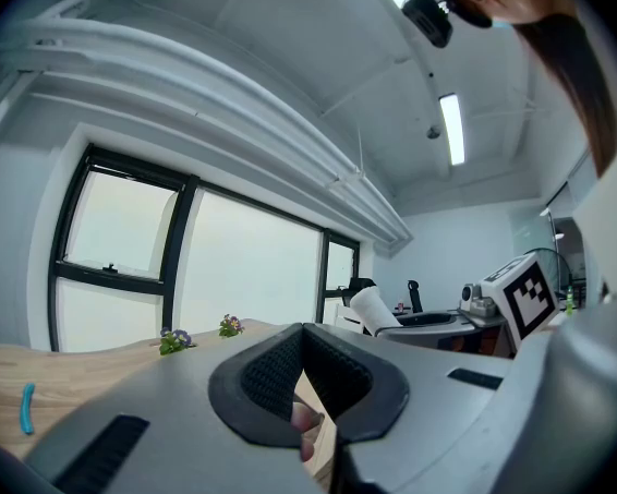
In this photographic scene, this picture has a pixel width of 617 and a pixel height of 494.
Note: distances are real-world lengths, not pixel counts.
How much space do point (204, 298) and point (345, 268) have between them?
2.025 metres

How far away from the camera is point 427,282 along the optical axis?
2.740m

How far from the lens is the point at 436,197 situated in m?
2.852

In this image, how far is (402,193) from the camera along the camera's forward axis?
11.021 ft

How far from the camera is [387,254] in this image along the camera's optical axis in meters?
3.226

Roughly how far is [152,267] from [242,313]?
34.60 inches

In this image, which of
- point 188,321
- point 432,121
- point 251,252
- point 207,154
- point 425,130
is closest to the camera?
point 207,154

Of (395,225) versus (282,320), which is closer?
(282,320)

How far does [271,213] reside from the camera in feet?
5.570

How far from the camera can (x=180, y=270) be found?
3.492 ft

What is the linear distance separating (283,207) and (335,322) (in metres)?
1.324

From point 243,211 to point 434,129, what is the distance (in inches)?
100.04

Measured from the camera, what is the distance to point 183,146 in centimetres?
82.8

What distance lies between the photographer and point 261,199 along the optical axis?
4.952 ft

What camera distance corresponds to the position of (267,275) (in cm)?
165.0

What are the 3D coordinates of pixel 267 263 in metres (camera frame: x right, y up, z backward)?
(-0.423, -0.171, -1.663)

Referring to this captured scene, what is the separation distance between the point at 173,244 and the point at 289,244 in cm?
117.2

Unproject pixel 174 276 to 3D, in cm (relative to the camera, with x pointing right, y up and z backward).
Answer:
(-97.1, -22.0, -98.0)

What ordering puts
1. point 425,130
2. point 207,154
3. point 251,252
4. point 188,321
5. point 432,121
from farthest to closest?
point 425,130
point 432,121
point 251,252
point 188,321
point 207,154

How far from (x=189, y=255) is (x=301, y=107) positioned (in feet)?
6.492

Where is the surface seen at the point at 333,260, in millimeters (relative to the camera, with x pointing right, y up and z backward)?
(359, -192, -2387)

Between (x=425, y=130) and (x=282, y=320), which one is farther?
(x=425, y=130)

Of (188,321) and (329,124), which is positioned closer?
(188,321)
